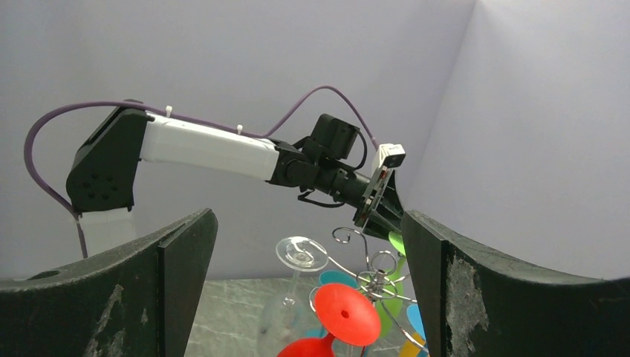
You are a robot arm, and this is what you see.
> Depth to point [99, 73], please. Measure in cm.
59.4 centimetres
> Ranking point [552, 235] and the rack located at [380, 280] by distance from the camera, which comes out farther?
point [552, 235]
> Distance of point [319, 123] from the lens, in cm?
50.8 centimetres
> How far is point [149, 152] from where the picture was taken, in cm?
38.0 centimetres
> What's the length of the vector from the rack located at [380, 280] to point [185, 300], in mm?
336 millimetres
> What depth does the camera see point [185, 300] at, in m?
0.116 metres
